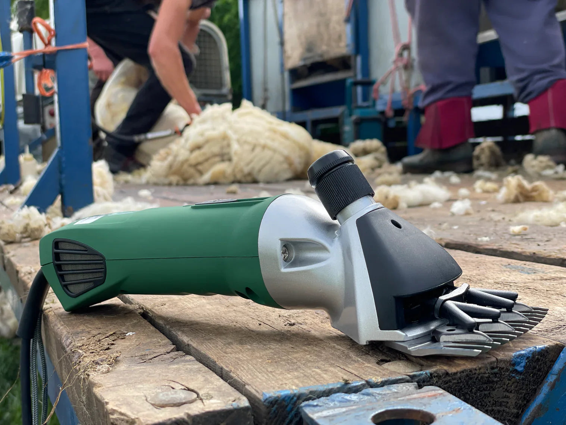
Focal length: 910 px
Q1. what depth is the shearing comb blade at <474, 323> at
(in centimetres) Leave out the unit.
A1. 45.9

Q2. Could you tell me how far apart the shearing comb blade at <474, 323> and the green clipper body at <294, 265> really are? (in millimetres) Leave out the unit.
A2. 97

